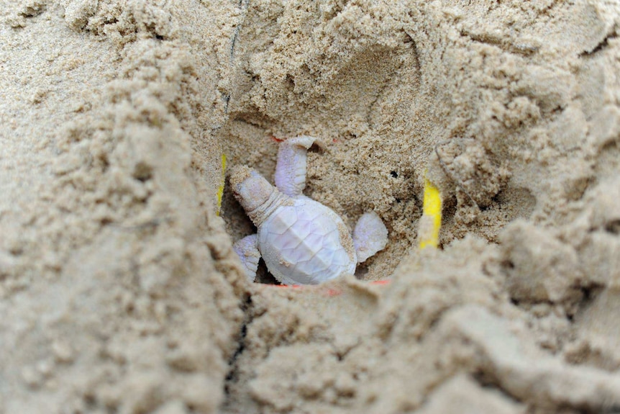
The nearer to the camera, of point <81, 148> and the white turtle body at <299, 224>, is point <81, 148>.
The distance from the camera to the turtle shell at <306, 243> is 0.25 metres.
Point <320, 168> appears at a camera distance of 0.26 metres.
